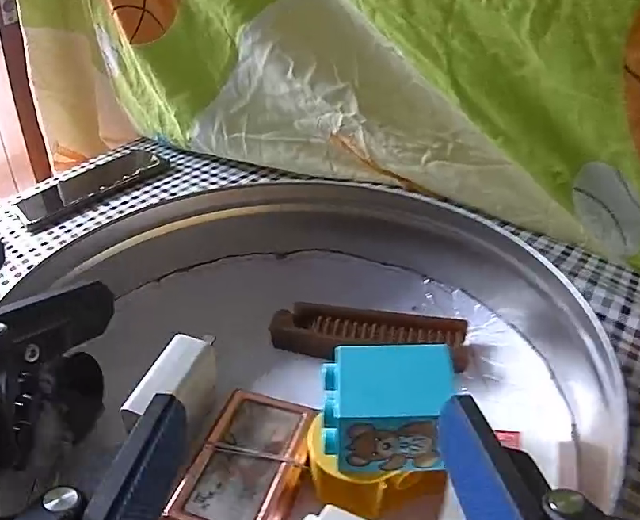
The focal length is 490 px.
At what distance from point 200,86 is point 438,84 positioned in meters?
0.225

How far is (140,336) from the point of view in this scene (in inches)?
10.00

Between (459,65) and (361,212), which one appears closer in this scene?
(361,212)

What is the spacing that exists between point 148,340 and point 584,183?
29.8 cm

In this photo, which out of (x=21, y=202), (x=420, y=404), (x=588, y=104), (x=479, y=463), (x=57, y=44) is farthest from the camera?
(x=57, y=44)

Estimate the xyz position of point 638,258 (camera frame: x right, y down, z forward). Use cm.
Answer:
(23.2, -0.3, 30.0)

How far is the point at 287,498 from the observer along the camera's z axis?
16.3 centimetres

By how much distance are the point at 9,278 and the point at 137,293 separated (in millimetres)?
144

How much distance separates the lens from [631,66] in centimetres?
22.5

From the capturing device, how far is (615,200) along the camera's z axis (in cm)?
28.9

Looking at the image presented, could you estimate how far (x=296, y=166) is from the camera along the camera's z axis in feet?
1.422

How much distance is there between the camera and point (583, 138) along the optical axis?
0.278 m

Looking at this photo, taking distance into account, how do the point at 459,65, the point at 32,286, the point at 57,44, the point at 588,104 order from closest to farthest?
the point at 32,286, the point at 588,104, the point at 459,65, the point at 57,44

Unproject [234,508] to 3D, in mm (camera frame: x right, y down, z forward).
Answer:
(-30, 88, 156)

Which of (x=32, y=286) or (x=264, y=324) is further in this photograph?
(x=264, y=324)

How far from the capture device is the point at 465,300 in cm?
26.0

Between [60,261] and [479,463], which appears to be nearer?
[479,463]

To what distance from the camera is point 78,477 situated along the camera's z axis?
0.180 m

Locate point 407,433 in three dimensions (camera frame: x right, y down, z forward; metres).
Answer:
(0.027, 0.053, 0.141)

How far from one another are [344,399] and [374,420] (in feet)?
0.038

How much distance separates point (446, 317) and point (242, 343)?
11.1cm

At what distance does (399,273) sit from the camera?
0.285 meters

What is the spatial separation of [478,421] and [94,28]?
571 mm
